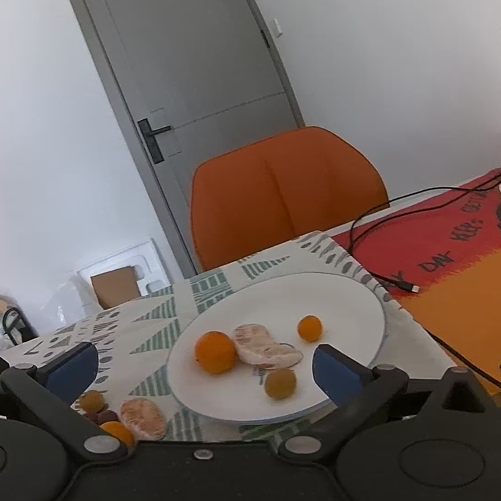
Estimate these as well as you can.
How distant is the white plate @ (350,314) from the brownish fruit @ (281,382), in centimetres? Estimated: 9.8 cm.
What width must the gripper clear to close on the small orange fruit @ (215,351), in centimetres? About 3.8 cm across.
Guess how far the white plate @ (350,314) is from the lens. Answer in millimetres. The depth is 301 mm.
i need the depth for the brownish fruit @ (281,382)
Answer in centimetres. Around 26.1 cm.
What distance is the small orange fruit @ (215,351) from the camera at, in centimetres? About 31.4 cm from the camera.
